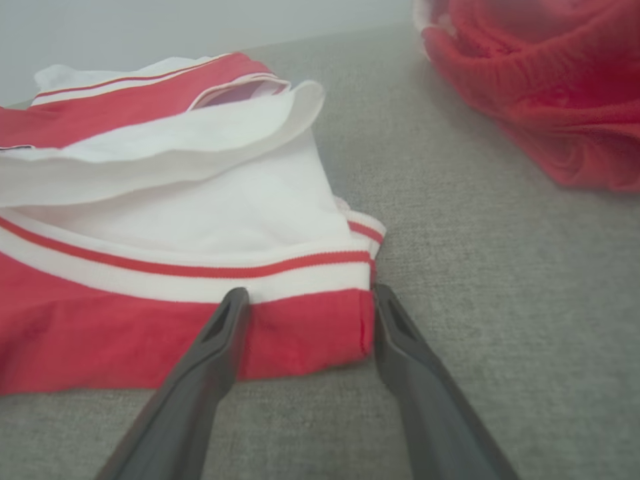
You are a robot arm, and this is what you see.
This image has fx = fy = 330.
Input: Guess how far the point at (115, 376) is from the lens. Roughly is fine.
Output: approx. 10cm
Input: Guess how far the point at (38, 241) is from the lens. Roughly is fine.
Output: approx. 12cm
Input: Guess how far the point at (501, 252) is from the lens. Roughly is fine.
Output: approx. 11cm
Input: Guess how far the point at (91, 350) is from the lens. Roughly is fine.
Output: approx. 10cm
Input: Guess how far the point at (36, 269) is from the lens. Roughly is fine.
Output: approx. 12cm
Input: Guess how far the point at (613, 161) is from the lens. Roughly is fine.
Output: approx. 11cm
